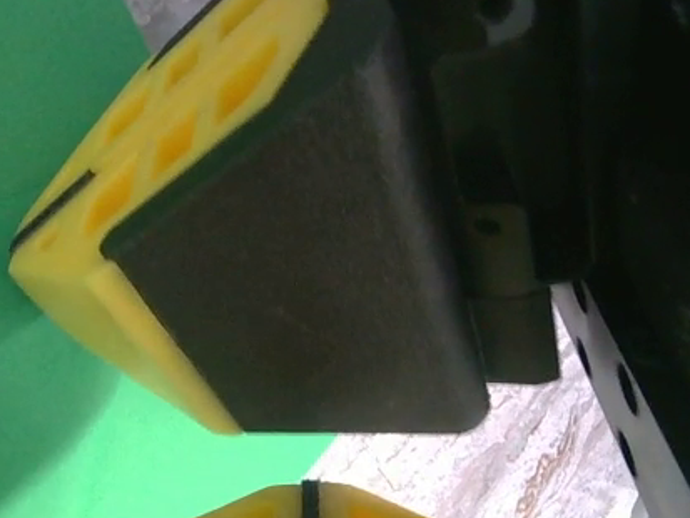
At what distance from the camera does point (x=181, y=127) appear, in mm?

Somewhere near 79 mm.

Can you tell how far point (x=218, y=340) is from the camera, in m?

0.076 m.

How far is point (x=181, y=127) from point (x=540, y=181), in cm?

approx 4.2 cm

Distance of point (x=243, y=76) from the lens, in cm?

Maybe 7.5 cm.

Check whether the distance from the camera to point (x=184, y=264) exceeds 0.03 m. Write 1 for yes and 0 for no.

1

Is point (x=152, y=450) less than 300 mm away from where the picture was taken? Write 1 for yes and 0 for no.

1

